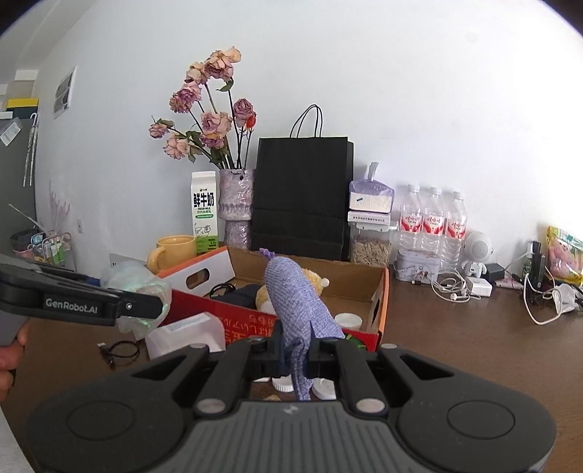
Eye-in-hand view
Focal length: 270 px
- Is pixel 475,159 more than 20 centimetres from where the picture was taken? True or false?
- true
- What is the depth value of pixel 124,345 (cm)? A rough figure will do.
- 31 centimetres
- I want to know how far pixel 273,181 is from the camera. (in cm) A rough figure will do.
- 68 centimetres
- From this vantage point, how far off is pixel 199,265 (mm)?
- 468 millimetres
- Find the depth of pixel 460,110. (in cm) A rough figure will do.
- 54 centimetres
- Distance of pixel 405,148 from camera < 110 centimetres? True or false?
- true
